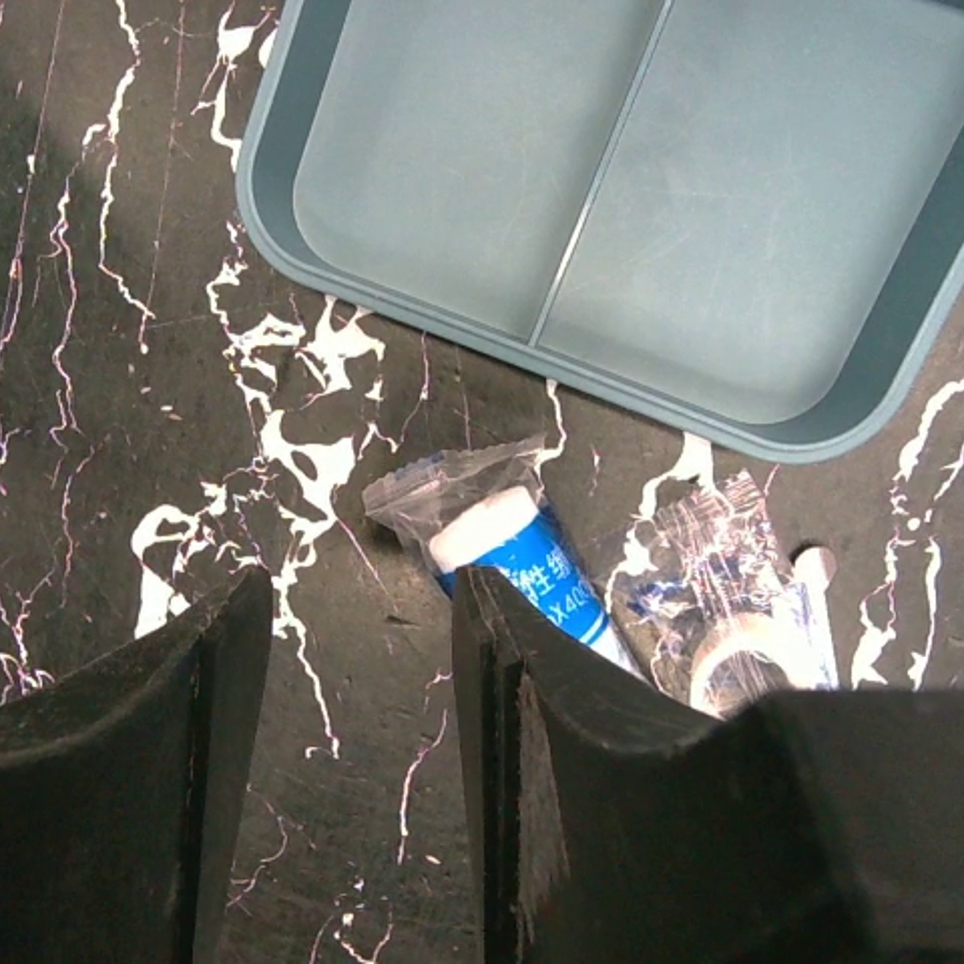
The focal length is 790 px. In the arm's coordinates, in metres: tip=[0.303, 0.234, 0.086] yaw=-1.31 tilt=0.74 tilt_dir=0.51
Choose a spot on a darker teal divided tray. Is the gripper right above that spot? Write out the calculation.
Darker teal divided tray: at (707, 211)
Where the gripper would land: (404, 527)
Gap right in the picture ≈ 0.070 m
Gap up in the picture ≈ 0.077 m
Picture right, in the arm's axes = (cos(yaw), sin(yaw)) = (cos(-1.31), sin(-1.31)) = (0.258, -0.966)
Picture up, in the arm's axes = (-sin(yaw), cos(yaw)) = (0.966, 0.258)
Move = gap right · picture right + gap up · picture up = 0.070 · (0.258, -0.966) + 0.077 · (0.966, 0.258) = (0.092, -0.048) m
Target = tip + move = (0.303, 0.234) + (0.092, -0.048) = (0.395, 0.186) m
Length of the move = √(0.092² + (-0.048)²) = 0.104 m
Lined up (within 0.02 m)? 0.104 ≥ 0.02, so no
